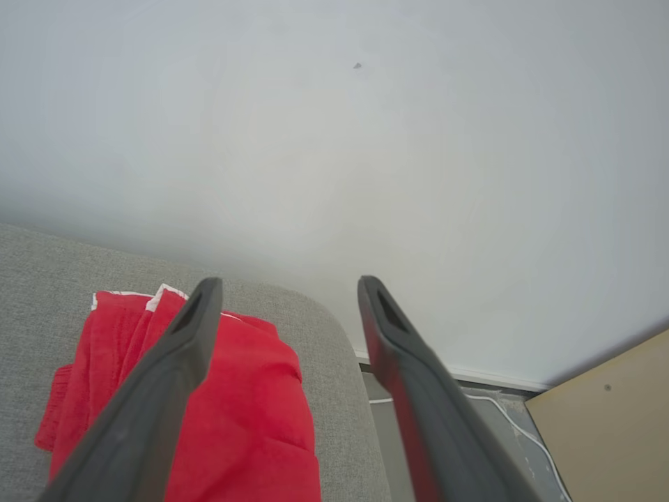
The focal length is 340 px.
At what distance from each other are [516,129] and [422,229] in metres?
0.18

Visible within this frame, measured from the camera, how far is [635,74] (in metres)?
0.42

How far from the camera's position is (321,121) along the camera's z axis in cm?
38.0

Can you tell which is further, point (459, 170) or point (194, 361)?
point (459, 170)

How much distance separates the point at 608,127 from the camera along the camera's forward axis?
1.520ft

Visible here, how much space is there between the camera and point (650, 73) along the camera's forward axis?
16.49 inches

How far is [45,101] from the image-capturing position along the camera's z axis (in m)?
0.32

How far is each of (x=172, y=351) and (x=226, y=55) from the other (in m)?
0.33

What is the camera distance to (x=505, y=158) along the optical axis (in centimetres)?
47.0

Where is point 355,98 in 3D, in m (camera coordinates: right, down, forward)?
(0.022, -0.164, 0.367)

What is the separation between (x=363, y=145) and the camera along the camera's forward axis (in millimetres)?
413

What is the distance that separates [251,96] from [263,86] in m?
0.02

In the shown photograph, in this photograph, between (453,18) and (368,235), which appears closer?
(453,18)

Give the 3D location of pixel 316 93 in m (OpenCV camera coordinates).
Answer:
(-0.020, -0.166, 0.355)

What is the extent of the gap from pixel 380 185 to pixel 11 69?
0.43 metres

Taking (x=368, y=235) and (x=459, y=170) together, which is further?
(x=368, y=235)

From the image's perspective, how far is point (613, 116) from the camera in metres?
0.45

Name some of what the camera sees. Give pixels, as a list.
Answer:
- folded garment [256,408]
